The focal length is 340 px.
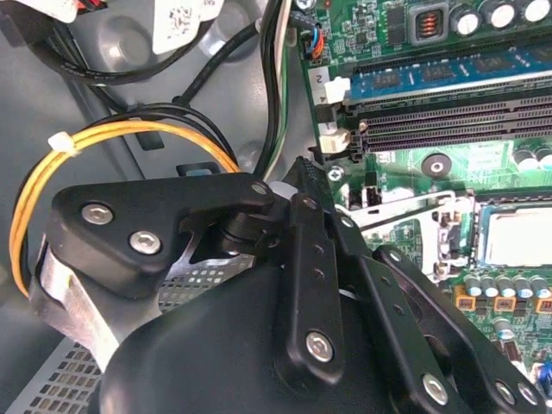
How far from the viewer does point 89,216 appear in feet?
0.239

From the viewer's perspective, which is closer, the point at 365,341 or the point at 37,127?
the point at 365,341

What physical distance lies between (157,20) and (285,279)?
0.199 feet

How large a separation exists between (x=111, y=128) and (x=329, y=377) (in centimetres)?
8.9

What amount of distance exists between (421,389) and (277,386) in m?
0.028

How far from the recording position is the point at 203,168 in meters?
0.191

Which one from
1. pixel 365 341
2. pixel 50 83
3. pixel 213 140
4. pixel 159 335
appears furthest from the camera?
pixel 50 83

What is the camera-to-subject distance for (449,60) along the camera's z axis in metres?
0.114

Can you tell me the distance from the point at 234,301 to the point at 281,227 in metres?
0.043

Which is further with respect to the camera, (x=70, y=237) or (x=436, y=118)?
(x=436, y=118)

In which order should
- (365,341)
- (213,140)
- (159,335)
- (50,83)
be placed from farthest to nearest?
(50,83)
(213,140)
(365,341)
(159,335)

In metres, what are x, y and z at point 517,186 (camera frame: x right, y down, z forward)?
(0.105, -0.007, 0.145)

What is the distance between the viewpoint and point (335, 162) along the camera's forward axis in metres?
0.158

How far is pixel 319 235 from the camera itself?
0.340ft

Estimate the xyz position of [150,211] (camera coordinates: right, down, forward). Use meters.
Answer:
(-0.030, 0.002, 0.083)

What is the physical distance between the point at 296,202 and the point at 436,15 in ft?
0.251

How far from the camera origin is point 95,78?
0.308 feet

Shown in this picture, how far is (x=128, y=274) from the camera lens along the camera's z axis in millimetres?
69

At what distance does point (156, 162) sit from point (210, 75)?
6.5 cm

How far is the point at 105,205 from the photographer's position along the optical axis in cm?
7.8

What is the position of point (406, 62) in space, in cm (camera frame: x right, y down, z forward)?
(4.7, -5.0, 12.0)

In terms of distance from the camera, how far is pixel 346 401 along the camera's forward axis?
64 millimetres

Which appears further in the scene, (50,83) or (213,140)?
(50,83)
